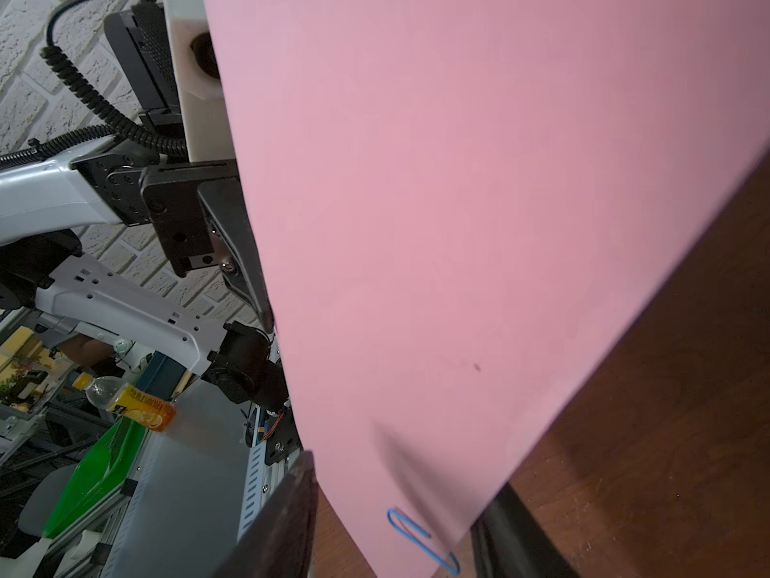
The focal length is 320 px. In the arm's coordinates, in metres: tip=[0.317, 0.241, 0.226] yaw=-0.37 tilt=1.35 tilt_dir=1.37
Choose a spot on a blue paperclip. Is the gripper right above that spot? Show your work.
Blue paperclip: at (423, 541)
Going straight down, the gripper lands at: (401, 472)
Offset right in the picture ≈ -0.009 m, ignoring height (the point only appears right of the landing spot because of the viewpoint)
Offset up in the picture ≈ -0.011 m
Picture right, in the arm's axes = (cos(yaw), sin(yaw)) = (cos(-0.37), sin(-0.37)) = (0.932, -0.362)
Picture up, in the arm's axes = (-sin(yaw), cos(yaw)) = (0.362, 0.932)
Move = offset right × picture right + offset up × picture up = -0.009 × (0.932, -0.362) + (-0.011) × (0.362, 0.932) = (-0.012, -0.007) m
New position = tip + move = (0.317, 0.241) + (-0.012, -0.007) = (0.305, 0.234) m
Distance to move = √((-0.012)² + (-0.007)²) = 0.014 m
Lined up (within 0.02 m)? 0.014 < 0.02, so yes
